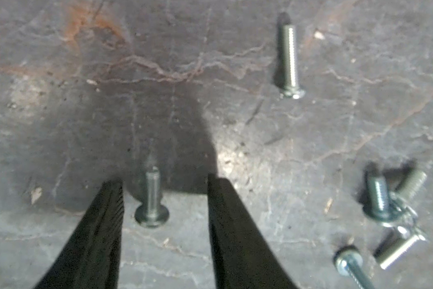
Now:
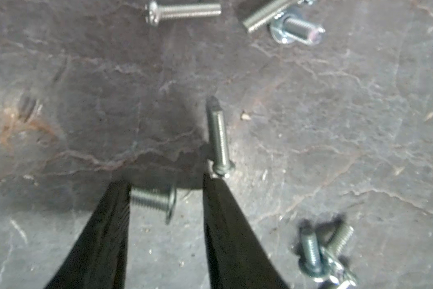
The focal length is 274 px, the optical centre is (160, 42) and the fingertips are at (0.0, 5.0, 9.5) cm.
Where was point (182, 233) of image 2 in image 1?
[244, 163]
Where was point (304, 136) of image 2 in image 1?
[379, 64]
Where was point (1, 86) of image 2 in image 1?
out of view
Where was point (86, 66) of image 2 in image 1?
out of view
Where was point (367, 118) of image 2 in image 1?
out of view
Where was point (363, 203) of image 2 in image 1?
out of view
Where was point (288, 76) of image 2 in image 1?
out of view
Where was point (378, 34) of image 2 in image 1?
out of view
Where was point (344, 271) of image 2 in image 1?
[413, 224]
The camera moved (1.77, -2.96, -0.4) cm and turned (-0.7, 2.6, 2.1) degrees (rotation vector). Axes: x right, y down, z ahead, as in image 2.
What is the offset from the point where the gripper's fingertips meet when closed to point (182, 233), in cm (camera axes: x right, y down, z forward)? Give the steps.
In image 1: (244, 163)
Lens distortion: small
Corrected for the turn = (244, 163) rotated by (0.7, -2.6, -2.1) degrees = (234, 155)
Shift in y = 155 - 233 = -78 px
Pixels from centre = 155 - 42 = 113 px
Depth = (focal length × move down - pixels from centre × move ahead) / shift = (274 × (-2.96) - 113 × (-0.4)) / (-78) = (-811.04 - (-45.2)) / (-78) = -765.84 / (-78) = 9.8 cm
Right of the camera ≈ 0.8 cm
Down from the camera ≈ 6.4 cm
Offset = (right, down, depth) - fingertips = (0.8, 6.4, 9.8) - (0.0, 5.0, 9.5) = (0.8, 1.4, 0.3) cm
Is that point where the fingertips would close? maybe
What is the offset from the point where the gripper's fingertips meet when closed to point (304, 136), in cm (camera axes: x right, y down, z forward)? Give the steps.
In image 1: (379, 64)
Lens distortion: small
Corrected for the turn = (379, 64) rotated by (0.7, -2.6, -2.1) degrees = (360, 52)
Shift in y = 52 - 136 = -84 px
Pixels from centre = 52 - 42 = 10 px
Depth = (focal length × move down - pixels from centre × move ahead) / shift = (274 × (-2.96) - 10 × (-0.4)) / (-84) = (-811.04 - (-4)) / (-84) = -807.04 / (-84) = 9.6 cm
Right of the camera ≈ 5.1 cm
Down from the camera ≈ 3.1 cm
Offset = (right, down, depth) - fingertips = (5.1, 3.1, 9.6) - (0.0, 5.0, 9.5) = (5.1, -1.9, 0.1) cm
Is that point where the fingertips would close? no
